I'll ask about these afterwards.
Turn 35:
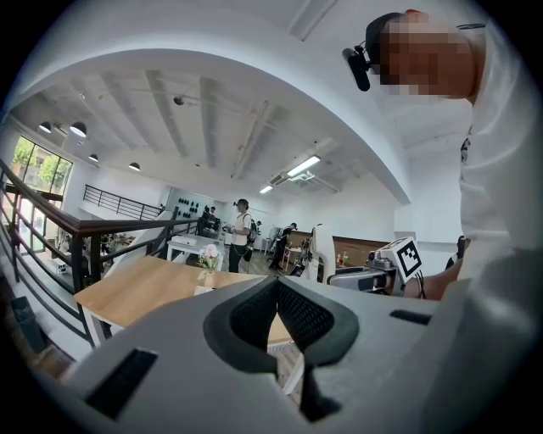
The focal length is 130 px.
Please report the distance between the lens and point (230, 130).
312 centimetres.
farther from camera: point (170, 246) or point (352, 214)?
Point (352, 214).
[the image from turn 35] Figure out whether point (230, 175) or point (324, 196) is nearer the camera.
Point (324, 196).
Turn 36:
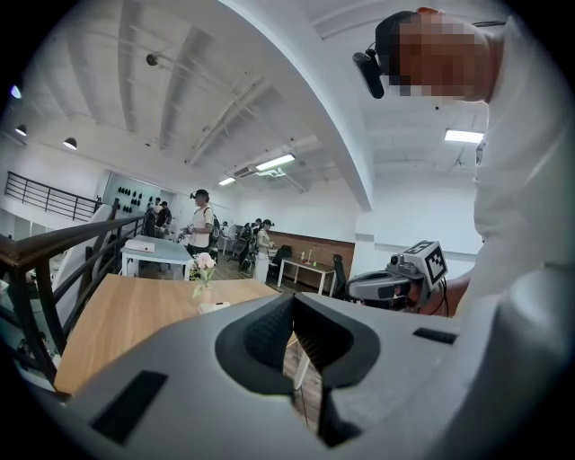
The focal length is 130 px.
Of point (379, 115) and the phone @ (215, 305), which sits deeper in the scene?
Point (379, 115).
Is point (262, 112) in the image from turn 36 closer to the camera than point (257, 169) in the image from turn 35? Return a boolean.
True
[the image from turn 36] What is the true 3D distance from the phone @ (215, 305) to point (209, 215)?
158 centimetres.
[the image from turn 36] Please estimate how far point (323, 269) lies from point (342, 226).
124 centimetres.
